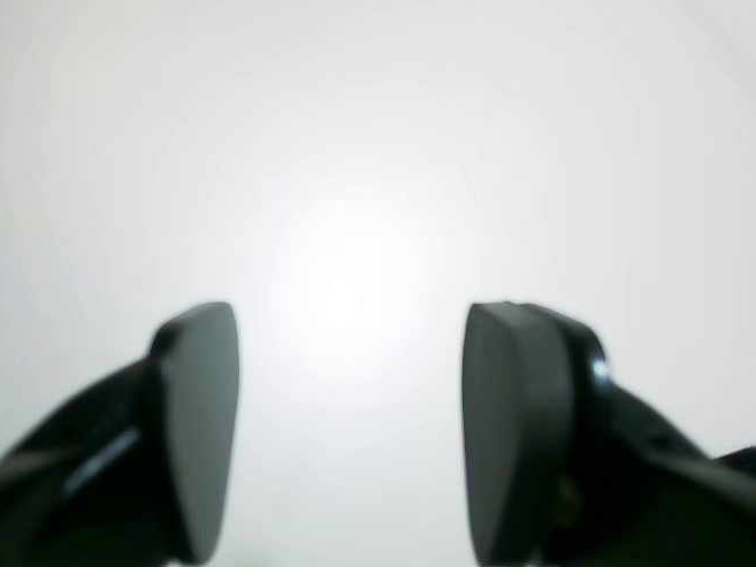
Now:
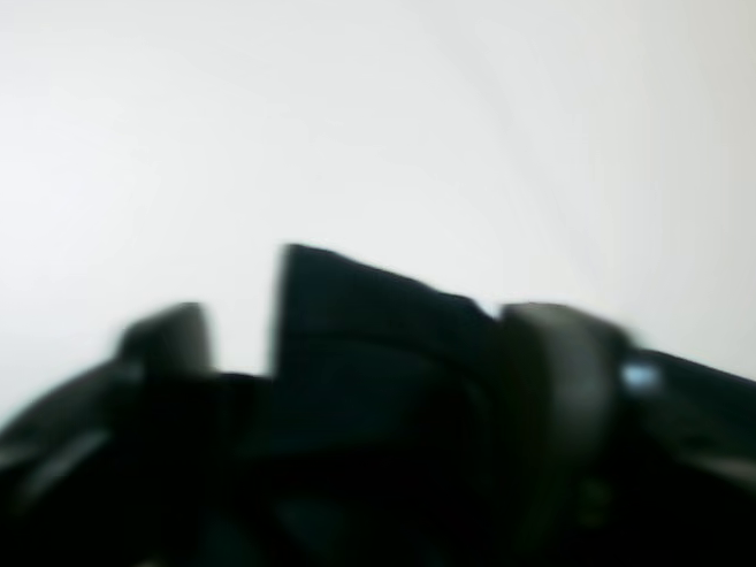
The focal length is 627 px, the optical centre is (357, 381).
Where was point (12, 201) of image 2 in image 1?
[629, 332]
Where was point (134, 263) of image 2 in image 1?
[689, 367]
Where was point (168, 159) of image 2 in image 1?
[702, 306]
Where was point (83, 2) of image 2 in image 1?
[654, 219]
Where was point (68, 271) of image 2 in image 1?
[657, 371]
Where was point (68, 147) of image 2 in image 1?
[653, 301]
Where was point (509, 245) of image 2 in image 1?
out of view
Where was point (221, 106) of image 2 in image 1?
[729, 272]
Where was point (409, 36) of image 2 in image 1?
out of view
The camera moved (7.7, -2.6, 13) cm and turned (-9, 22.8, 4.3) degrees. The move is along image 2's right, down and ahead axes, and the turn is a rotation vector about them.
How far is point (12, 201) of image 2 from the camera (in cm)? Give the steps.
Same point in image 1: (629, 332)
Lens distortion: small
Corrected for the turn = (629, 332) rotated by (9, -22.8, -4.3) degrees = (359, 228)
Parallax in x = 359 - 12 = 347 px
Pixels from centre = 359 - 357 = 2 px
Depth = (focal length * move right - pixels from centre * move ahead) / parallax = (627 * 7.7 - 2 * 13) / 347 = (4827.9 - 26) / 347 = 4801.9 / 347 = 13.8 cm
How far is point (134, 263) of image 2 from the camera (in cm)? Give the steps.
Same point in image 1: (689, 367)
Lens distortion: small
Corrected for the turn = (689, 367) rotated by (9, -22.8, -4.3) degrees = (411, 260)
Parallax in x = 411 - 134 = 277 px
Pixels from centre = 411 - 357 = 54 px
Depth = (focal length * move right - pixels from centre * move ahead) / parallax = (627 * 7.7 - 54 * 13) / 277 = (4827.9 - 702) / 277 = 4125.9 / 277 = 14.9 cm
